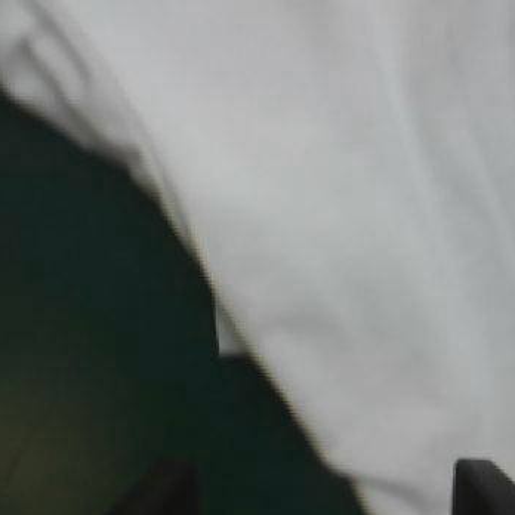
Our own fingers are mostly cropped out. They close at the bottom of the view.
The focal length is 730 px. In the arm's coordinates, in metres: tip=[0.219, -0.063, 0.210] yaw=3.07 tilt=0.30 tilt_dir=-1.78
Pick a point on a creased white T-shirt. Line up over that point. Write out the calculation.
Creased white T-shirt: pixel (492, 228)
Going straight down, the gripper lands at: (312, 390)
Offset right in the image ≈ 0.062 m
Offset up in the image ≈ 0.052 m
Image right, in the arm's axes = (cos(yaw), sin(yaw)) = (cos(3.07), sin(3.07)) = (-0.997, 0.072)
Image up, in the arm's axes = (-sin(yaw), cos(yaw)) = (-0.072, -0.997)
Move = offset right · image right + offset up · image up = 0.062 · (-0.997, 0.072) + 0.052 · (-0.072, -0.997) = (-0.066, -0.047) m
Goal = tip + move = (0.219, -0.063) + (-0.066, -0.047) = (0.153, -0.110) m
Length of the move = √((-0.066)² + (-0.047)²) = 0.081 m
Already lined up (within 0.02 m)? 0.081 ≥ 0.02, so no
